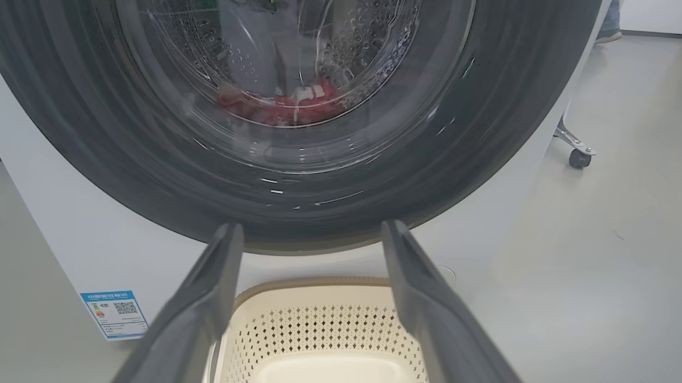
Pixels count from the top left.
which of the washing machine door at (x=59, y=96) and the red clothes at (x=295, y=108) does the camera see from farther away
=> the red clothes
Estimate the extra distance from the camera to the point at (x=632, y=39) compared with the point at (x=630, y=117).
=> 1442 millimeters
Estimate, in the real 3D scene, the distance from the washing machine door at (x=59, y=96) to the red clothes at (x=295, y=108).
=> 235 millimeters
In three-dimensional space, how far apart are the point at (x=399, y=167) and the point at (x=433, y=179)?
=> 34 millimeters
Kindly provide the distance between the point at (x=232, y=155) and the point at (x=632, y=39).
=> 3638 millimeters
